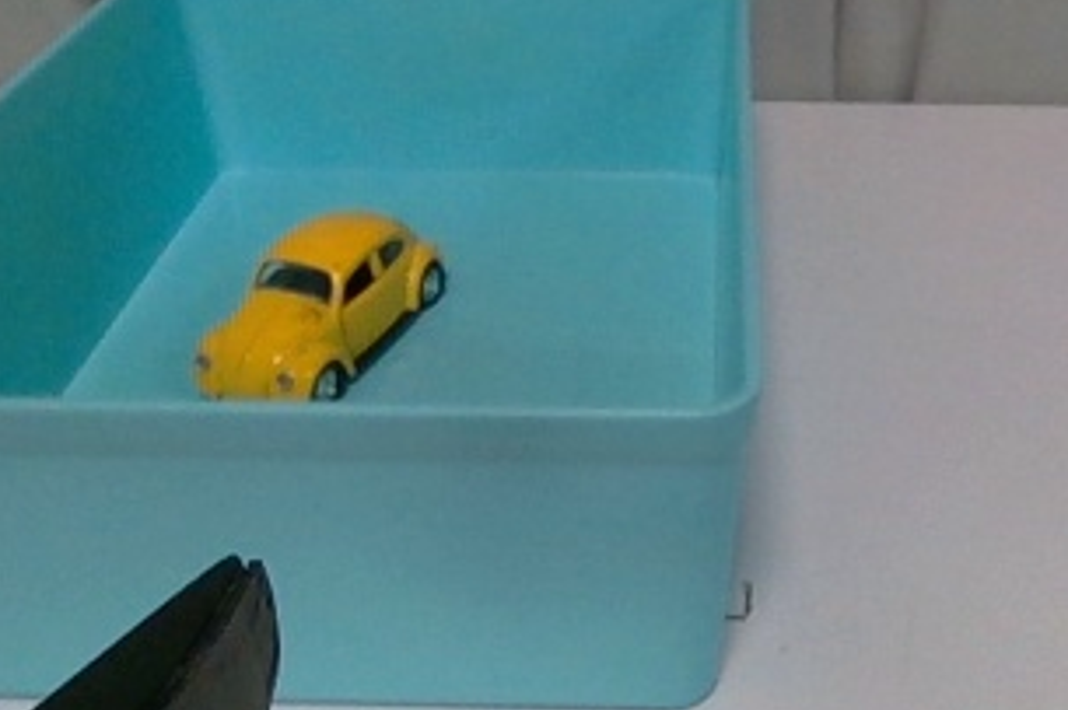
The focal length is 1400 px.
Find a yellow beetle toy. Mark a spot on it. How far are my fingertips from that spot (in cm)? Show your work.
Where the fingertips would meet: pixel (811, 569), depth ≈ 10.2 cm
Yellow beetle toy: pixel (323, 309), depth ≈ 45.3 cm
Ahead = object depth - fingertip depth = 45.3 - 10.2 = 35.1 cm
Right of the fingertips ≈ -12.7 cm
Down from the fingertips ≈ -1.0 cm
Distance = √(ahead² + right² + down²) = √(35.1² + (-12.7)² + (-1.0)²) = 37.3 cm
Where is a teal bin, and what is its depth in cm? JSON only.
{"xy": [449, 550], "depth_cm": 32.3}
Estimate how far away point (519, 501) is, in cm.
31.1
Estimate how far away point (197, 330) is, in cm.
51.8
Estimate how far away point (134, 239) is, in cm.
54.1
